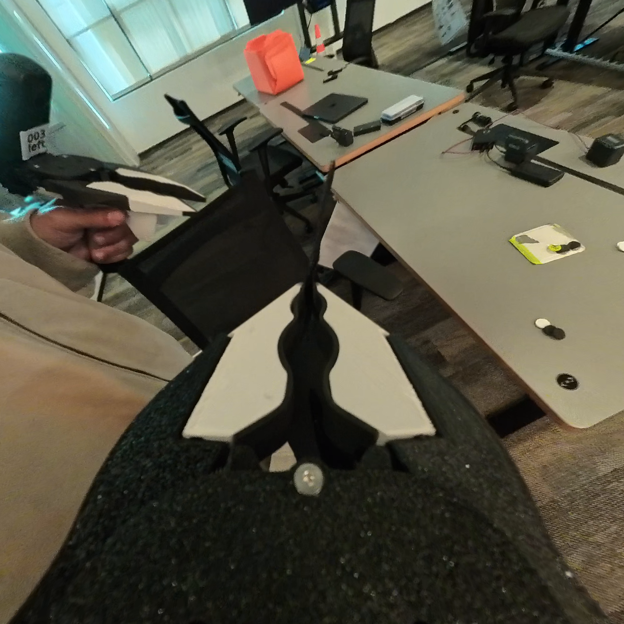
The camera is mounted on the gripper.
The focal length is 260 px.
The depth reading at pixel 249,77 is 2.61 meters.
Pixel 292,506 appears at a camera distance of 0.05 meters.
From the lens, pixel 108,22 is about 3.55 meters away.
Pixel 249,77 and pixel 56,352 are 3.39 meters apart.
